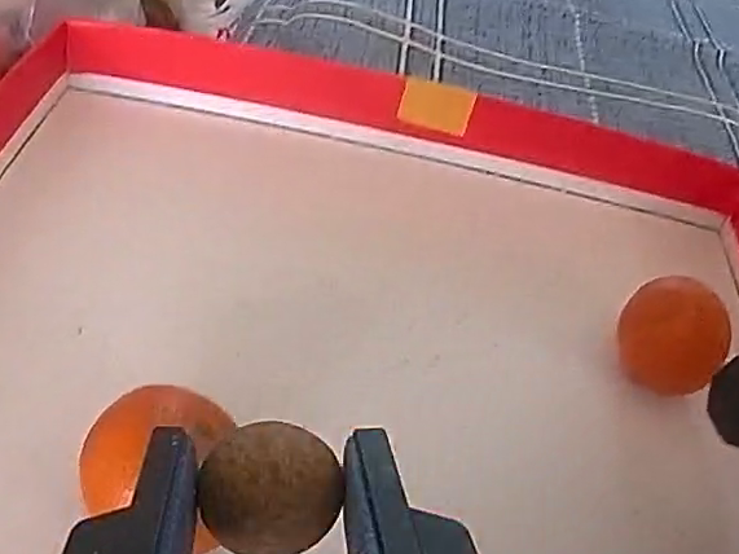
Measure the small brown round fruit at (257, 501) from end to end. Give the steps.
Real size ≈ 2.2 cm
Opposite edges: (219, 541), (320, 439)
Size in the image = √((320 − 219)² + (541 − 439)²) = 144 px
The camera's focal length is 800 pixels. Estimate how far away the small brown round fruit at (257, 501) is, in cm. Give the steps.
Depth = focal length × real size / size in the image = 800 × 2.2 / 144 = 12.2 cm
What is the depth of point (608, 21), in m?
0.384
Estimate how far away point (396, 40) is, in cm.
34.0
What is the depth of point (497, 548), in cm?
17.0
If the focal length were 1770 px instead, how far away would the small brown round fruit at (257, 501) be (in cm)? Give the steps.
Depth = focal length × real size / size in the image = 1770 × 2.2 / 144 = 27.0 cm
